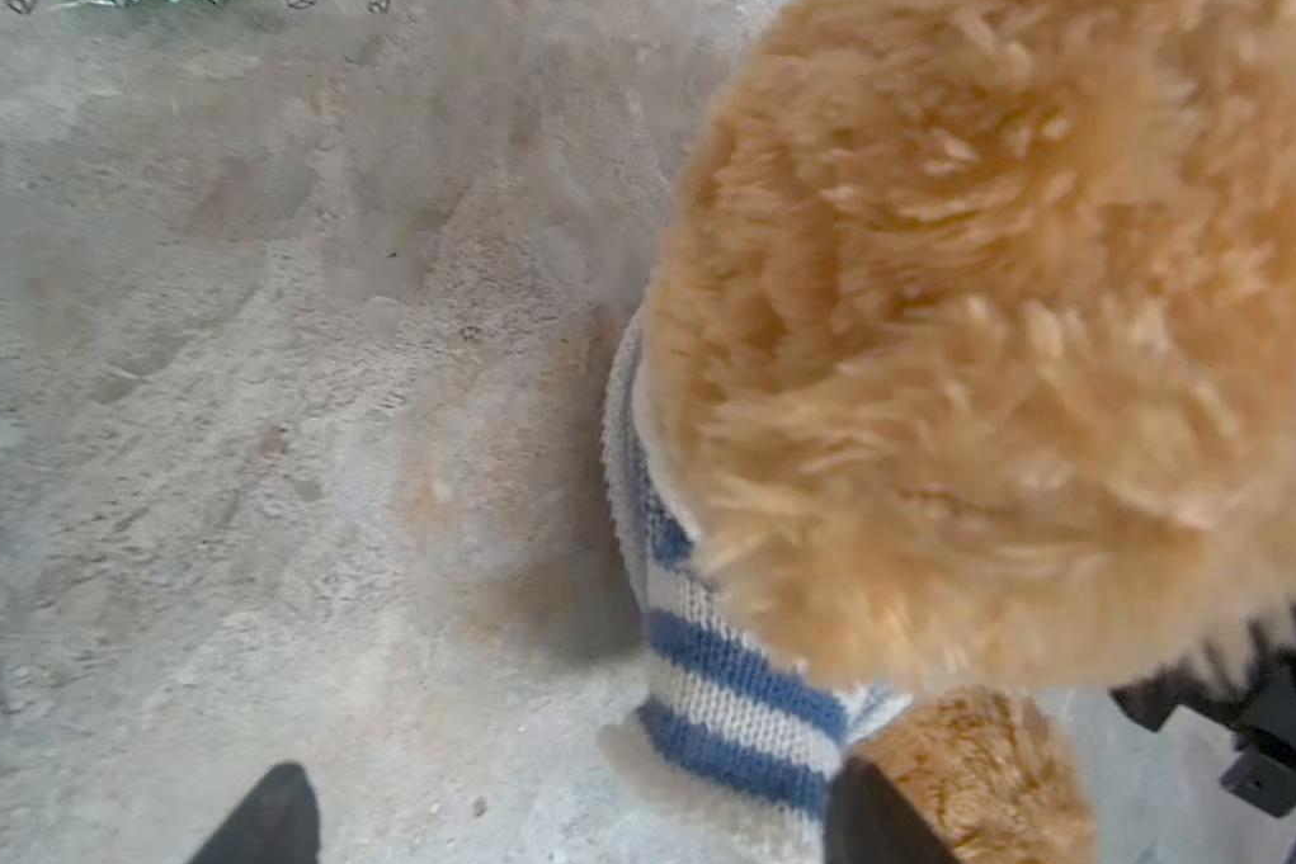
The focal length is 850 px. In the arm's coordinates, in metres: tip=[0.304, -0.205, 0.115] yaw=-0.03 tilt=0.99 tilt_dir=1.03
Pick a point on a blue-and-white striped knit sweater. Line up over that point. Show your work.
Blue-and-white striped knit sweater: pixel (731, 740)
Where the gripper would land: (244, 742)
Gap right in the picture ≈ 0.082 m
Gap up in the picture ≈ -0.002 m
Picture right, in the arm's axes = (cos(yaw), sin(yaw)) = (cos(-0.03), sin(-0.03)) = (1.000, -0.030)
Picture up, in the arm's axes = (-sin(yaw), cos(yaw)) = (0.030, 1.000)
Move = gap right · picture right + gap up · picture up = 0.082 · (1.000, -0.030) + (-0.002) · (0.030, 1.000) = (0.082, -0.004) m
Target = tip + move = (0.304, -0.205) + (0.082, -0.004) = (0.386, -0.209) m
Length of the move = √(0.082² + (-0.004)²) = 0.082 m
Lined up before the move (within 0.02 m)? 0.082 ≥ 0.02, so no
